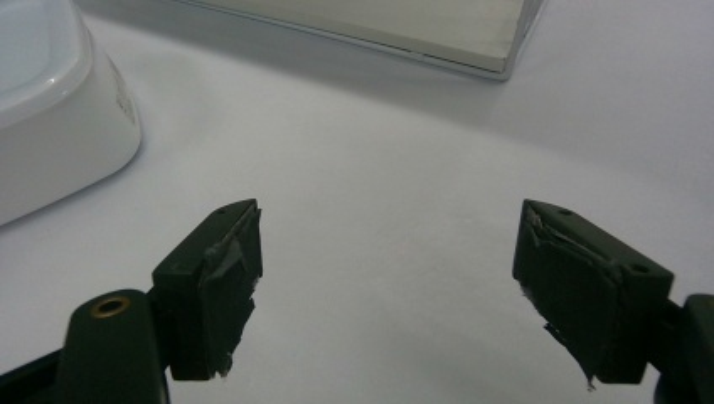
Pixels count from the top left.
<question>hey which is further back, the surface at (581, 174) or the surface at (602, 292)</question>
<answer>the surface at (581, 174)</answer>
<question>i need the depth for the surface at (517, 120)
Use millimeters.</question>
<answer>~203 millimetres</answer>
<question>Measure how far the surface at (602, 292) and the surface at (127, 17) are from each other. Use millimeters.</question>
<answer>~385 millimetres</answer>
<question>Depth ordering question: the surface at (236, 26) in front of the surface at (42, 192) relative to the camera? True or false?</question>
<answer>false</answer>
